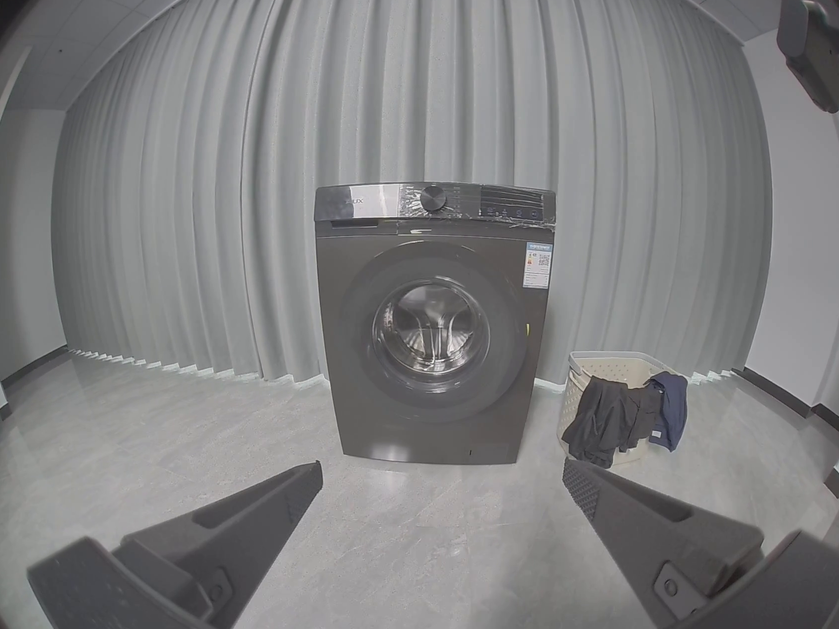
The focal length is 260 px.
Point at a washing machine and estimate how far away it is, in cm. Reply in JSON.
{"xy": [435, 275], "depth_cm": 61.6}
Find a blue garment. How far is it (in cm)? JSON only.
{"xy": [668, 429], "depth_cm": 63.4}
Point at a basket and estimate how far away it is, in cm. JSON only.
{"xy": [631, 368], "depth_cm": 90.3}
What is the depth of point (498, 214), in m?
0.558
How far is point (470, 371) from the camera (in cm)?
68.6
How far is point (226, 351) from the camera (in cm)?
127.9
